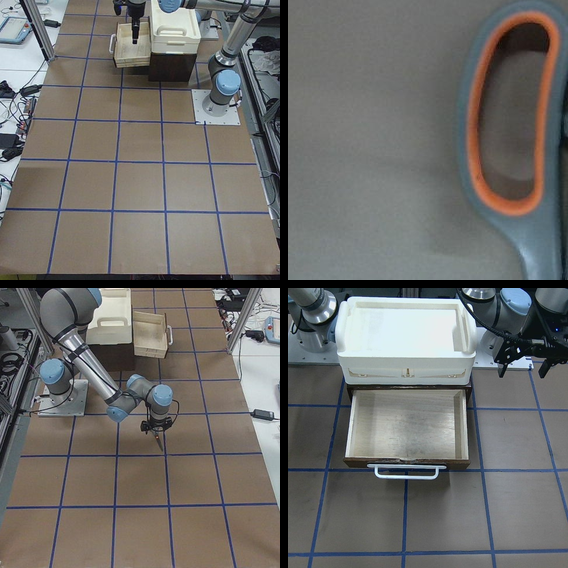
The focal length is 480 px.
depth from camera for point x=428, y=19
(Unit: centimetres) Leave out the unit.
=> 16.2
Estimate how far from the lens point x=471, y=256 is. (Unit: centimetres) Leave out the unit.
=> 17.1
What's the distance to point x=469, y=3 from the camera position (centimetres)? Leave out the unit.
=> 15.9
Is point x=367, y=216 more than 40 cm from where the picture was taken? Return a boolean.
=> false
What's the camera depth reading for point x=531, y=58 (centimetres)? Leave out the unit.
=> 15.7
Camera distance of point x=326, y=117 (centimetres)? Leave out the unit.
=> 17.4
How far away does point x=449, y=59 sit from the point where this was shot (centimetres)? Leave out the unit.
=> 16.3
